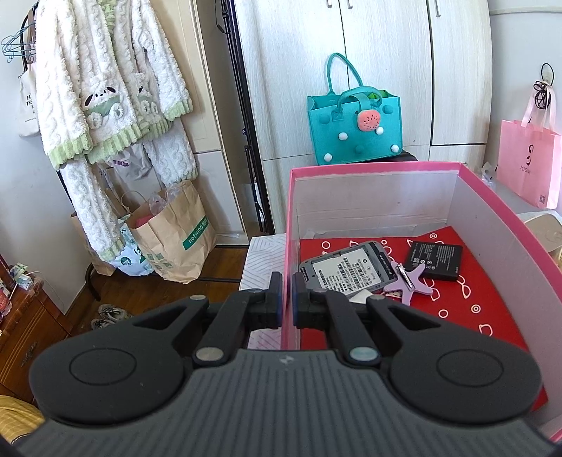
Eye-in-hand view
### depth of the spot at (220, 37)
I'd say 936 mm.

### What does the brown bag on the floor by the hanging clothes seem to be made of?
It seems to be made of paper.

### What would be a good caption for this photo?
A black gripper faces a pink-rimmed box holding small items on a red patterned lining, with a teal handbag and hanging fluffy clothes behind.

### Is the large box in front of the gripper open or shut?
Open at the top

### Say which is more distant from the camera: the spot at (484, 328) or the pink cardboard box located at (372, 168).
That would be the pink cardboard box located at (372, 168).

